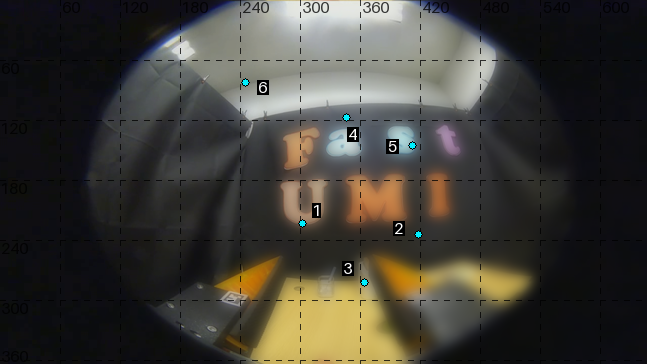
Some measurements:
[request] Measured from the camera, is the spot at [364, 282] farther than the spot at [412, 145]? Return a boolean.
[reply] false
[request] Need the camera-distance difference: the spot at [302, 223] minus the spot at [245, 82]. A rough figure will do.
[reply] -40 in
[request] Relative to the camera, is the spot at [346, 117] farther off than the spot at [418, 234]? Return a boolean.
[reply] true
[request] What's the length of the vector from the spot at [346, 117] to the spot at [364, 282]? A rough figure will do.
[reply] 49 in
